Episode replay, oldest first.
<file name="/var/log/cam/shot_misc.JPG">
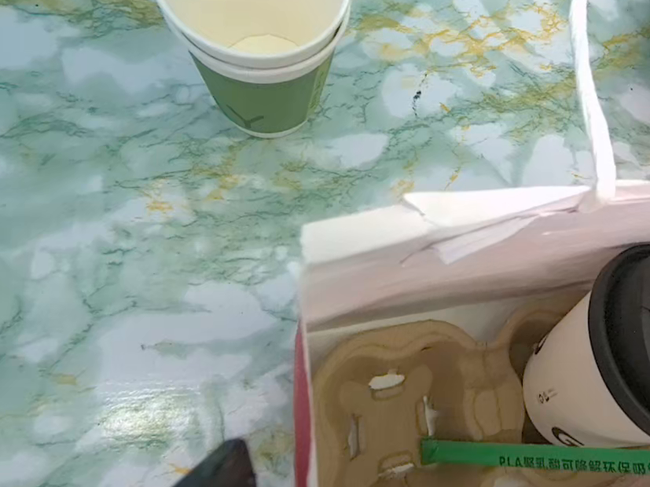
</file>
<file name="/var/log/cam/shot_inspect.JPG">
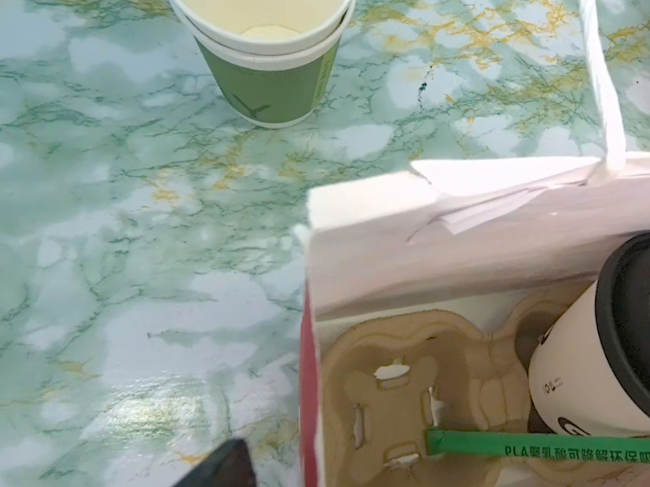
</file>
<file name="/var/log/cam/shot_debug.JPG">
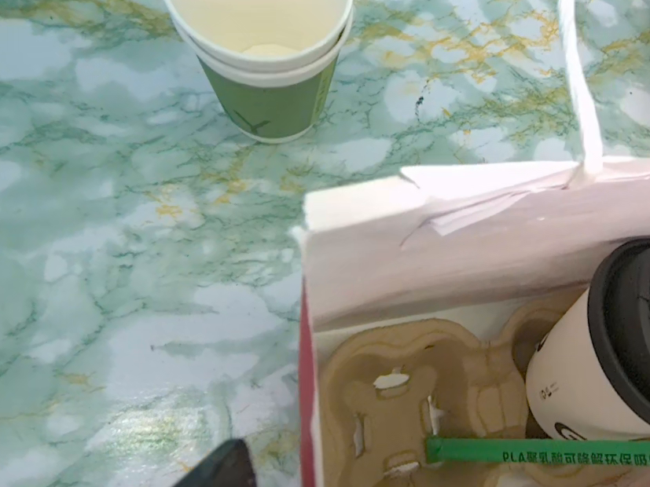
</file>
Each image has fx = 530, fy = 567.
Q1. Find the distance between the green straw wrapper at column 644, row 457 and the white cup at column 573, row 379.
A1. Roughly 0.044 meters

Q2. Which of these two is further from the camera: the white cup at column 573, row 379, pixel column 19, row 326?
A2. Pixel column 19, row 326

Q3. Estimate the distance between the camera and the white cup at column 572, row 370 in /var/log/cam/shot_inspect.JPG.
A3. Roughly 0.250 meters

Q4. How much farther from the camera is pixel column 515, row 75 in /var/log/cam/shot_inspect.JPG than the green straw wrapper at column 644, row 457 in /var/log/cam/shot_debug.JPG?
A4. 0.186 meters

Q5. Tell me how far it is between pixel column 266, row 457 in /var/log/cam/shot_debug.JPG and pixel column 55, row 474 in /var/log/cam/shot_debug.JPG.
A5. Roughly 0.099 meters

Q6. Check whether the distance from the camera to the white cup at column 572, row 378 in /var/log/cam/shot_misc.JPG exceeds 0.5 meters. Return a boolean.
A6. False

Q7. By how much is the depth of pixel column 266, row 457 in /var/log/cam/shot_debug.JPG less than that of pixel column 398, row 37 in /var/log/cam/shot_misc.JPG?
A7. 0.062 meters

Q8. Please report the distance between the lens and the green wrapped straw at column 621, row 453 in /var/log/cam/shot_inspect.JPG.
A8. Roughly 0.229 meters

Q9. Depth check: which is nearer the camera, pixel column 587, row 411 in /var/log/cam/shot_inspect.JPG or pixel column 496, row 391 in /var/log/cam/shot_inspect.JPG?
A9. Pixel column 587, row 411 in /var/log/cam/shot_inspect.JPG

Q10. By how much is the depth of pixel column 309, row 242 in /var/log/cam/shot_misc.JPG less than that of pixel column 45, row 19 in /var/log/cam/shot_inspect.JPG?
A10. 0.279 meters

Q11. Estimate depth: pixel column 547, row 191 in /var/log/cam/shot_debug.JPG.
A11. Roughly 0.121 meters

